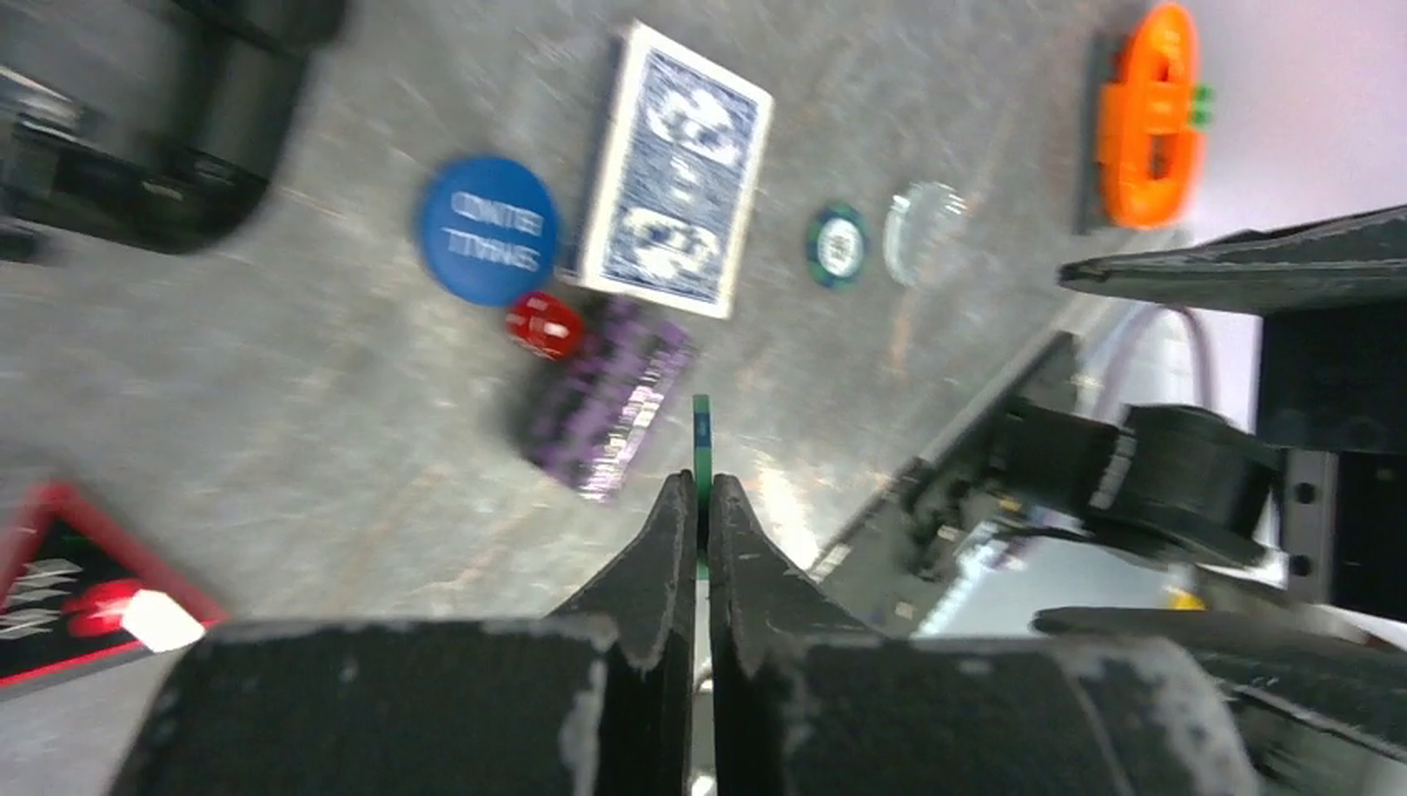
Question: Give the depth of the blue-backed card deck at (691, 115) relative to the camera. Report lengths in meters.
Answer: 0.258 meters

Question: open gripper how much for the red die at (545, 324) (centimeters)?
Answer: 2.5 centimeters

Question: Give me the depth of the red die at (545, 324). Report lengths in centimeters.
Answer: 24.3 centimeters

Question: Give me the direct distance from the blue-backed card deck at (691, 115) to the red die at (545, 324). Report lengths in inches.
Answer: 3.6 inches

